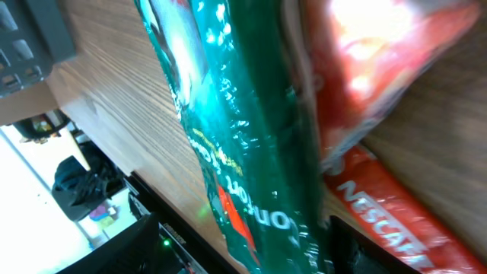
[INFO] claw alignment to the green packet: left 6 mm and up 68 mm
